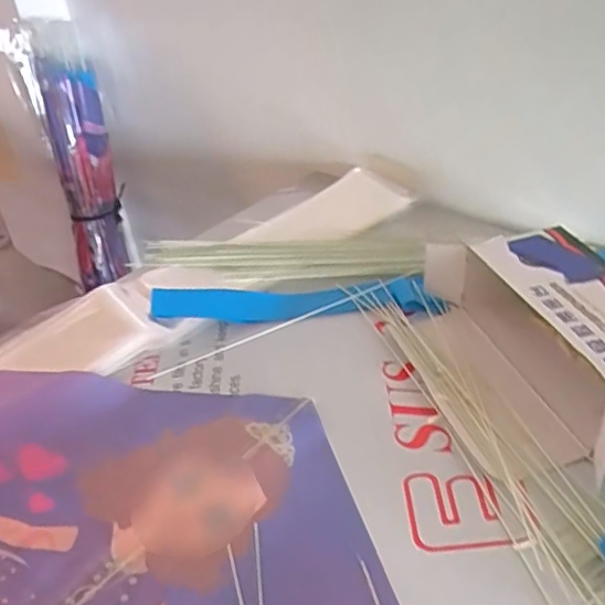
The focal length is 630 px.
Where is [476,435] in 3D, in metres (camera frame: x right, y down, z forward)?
(0.144, 0.110, 0.517)

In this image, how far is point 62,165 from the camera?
1176mm

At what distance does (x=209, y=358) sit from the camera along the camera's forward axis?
0.627 meters

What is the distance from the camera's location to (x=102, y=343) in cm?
62.1

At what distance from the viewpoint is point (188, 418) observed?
56.2cm

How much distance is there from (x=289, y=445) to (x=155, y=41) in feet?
3.120

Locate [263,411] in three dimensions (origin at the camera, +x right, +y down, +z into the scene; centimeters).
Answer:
(-3.5, 9.8, 56.2)

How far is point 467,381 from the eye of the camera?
558mm

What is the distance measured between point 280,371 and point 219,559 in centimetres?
19.5

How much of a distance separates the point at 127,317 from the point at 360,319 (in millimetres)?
240

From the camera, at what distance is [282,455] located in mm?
521

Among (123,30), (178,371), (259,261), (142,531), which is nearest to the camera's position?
(142,531)

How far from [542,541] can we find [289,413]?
226mm

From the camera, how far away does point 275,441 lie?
0.532 m

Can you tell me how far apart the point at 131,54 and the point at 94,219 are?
1.050 feet

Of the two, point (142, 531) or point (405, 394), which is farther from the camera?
point (405, 394)

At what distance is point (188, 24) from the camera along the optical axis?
1.190 m

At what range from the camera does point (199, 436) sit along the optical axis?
1.792ft

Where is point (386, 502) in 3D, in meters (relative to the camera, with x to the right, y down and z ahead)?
(0.064, 0.152, 0.476)

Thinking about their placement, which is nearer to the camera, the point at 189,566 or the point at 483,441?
the point at 189,566

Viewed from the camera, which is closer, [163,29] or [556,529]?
[556,529]

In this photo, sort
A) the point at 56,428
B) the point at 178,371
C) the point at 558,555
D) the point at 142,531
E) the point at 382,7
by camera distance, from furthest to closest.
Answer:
the point at 382,7, the point at 178,371, the point at 56,428, the point at 142,531, the point at 558,555

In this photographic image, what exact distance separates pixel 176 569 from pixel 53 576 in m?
0.089
